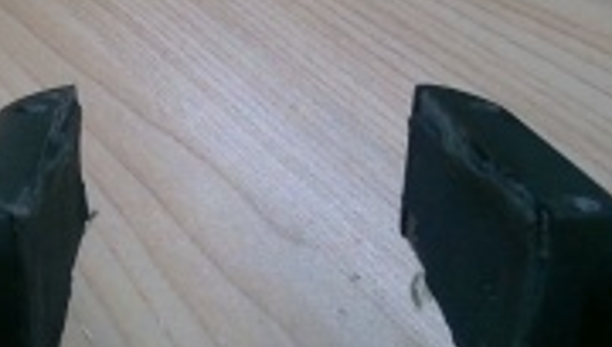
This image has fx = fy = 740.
What's the 3D distance pixel 430,147 to pixel 256,66? -> Approximately 99 millimetres.
How far from the camera would you say pixel 270,341 is? -> Approximately 156 millimetres.
Taking 400 millimetres as the threshold, is pixel 256,66 beyond it from the camera? -> No.
What distance is pixel 460,73 from the camera at? -> Approximately 179 millimetres.
How far back from the lens is pixel 321,318? -> Approximately 157 millimetres.
which is nearer, pixel 430,147 or pixel 569,79 -> Pixel 430,147.
Determine whether pixel 334,18 is located at a distance greater than 100 millimetres from the camera. -> Yes.
What is the true 3D distance from pixel 334,18 to pixel 569,79? -> Approximately 57 millimetres.
